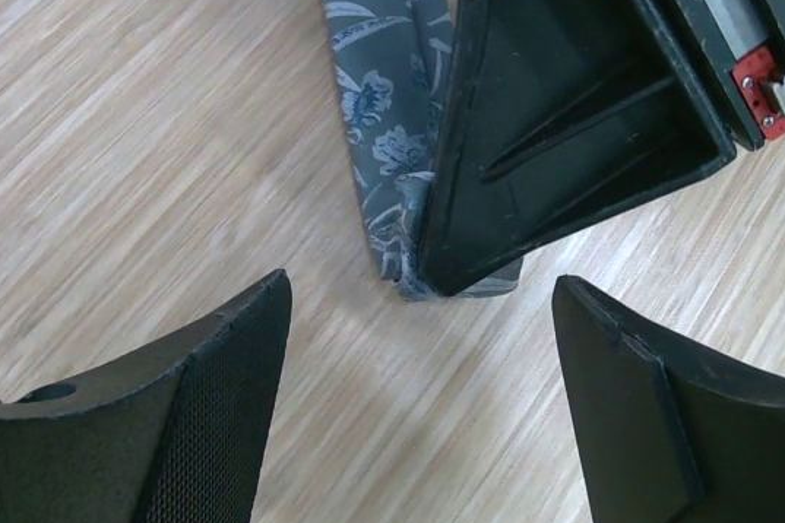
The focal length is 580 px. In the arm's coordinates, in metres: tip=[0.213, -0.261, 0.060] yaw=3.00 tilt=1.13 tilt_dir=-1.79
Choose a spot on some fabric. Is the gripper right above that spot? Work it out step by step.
Fabric: pixel (391, 31)
Going straight down, the gripper lands at: (426, 288)
Gap right in the picture ≈ -0.008 m
Gap up in the picture ≈ 0.093 m
Picture right, in the arm's axes = (cos(yaw), sin(yaw)) = (cos(3.00), sin(3.00)) = (-0.990, 0.141)
Picture up, in the arm's axes = (-sin(yaw), cos(yaw)) = (-0.141, -0.990)
Move = gap right × picture right + gap up × picture up = -0.008 × (-0.990, 0.141) + 0.093 × (-0.141, -0.990) = (-0.005, -0.093) m
Target = tip + move = (0.213, -0.261) + (-0.005, -0.093) = (0.208, -0.354) m
Length of the move = √((-0.005)² + (-0.093)²) = 0.093 m
Lined up (within 0.02 m)? 0.093 ≥ 0.02, so no
